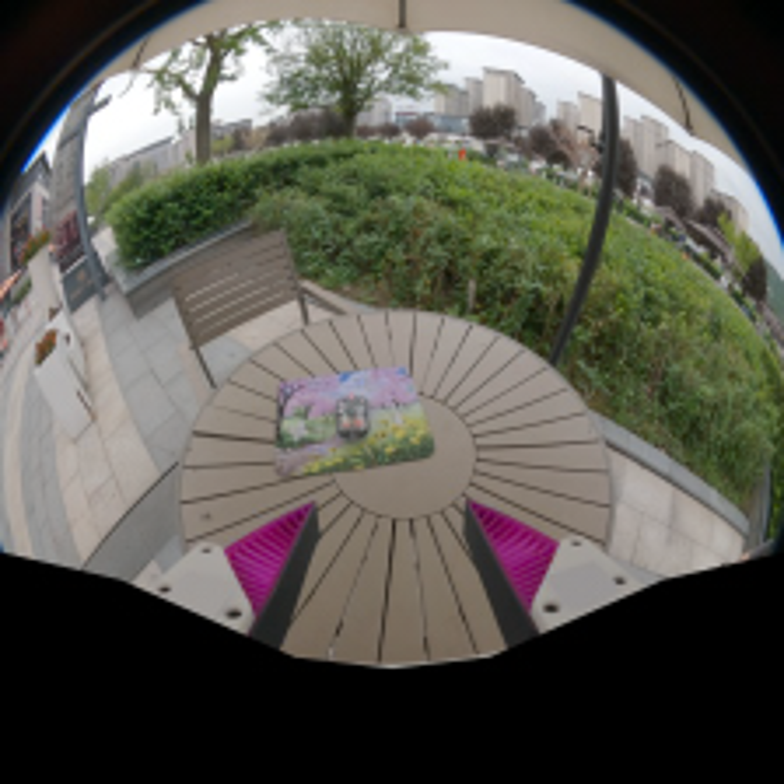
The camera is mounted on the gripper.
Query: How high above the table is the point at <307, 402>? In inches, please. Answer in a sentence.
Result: Its height is 0.0 inches.
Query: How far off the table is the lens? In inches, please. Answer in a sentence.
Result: It's 17.6 inches up.
